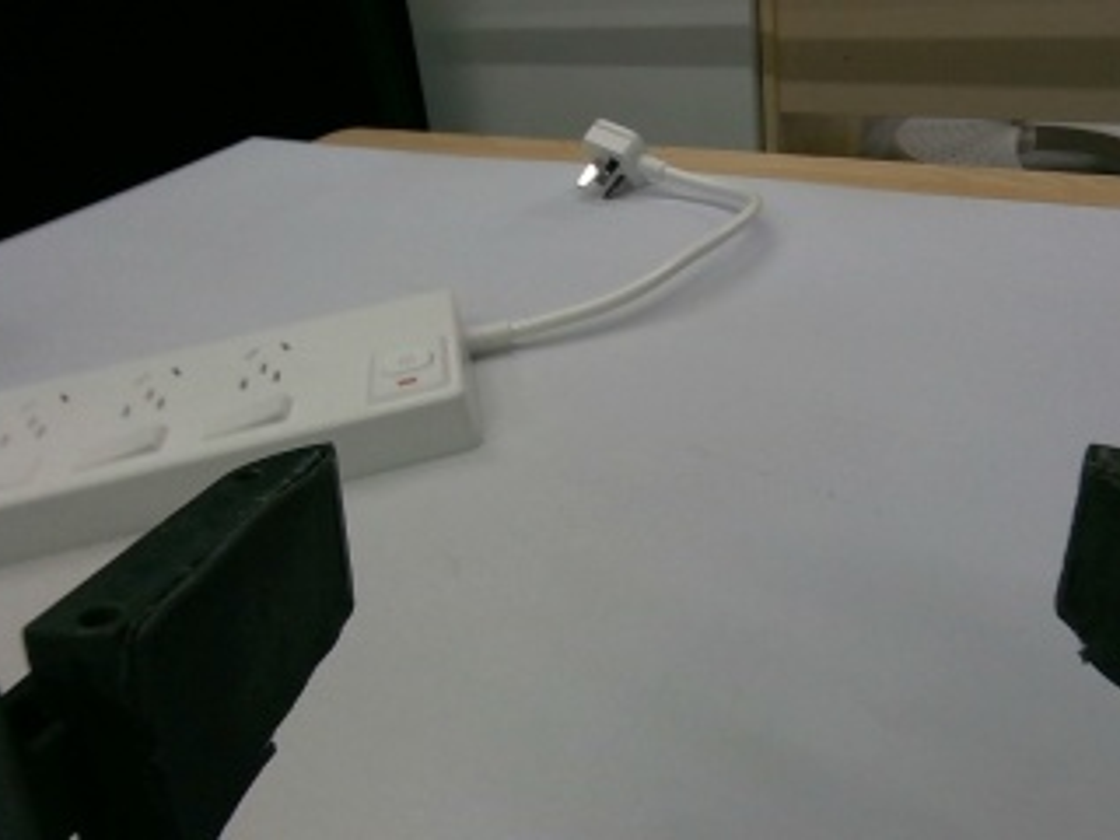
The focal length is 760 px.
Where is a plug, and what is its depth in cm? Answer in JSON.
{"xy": [624, 166], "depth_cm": 43.8}
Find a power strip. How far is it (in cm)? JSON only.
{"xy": [43, 467], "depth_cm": 26.1}
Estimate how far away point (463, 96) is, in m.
1.745
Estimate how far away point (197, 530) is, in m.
0.072
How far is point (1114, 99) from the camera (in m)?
1.230
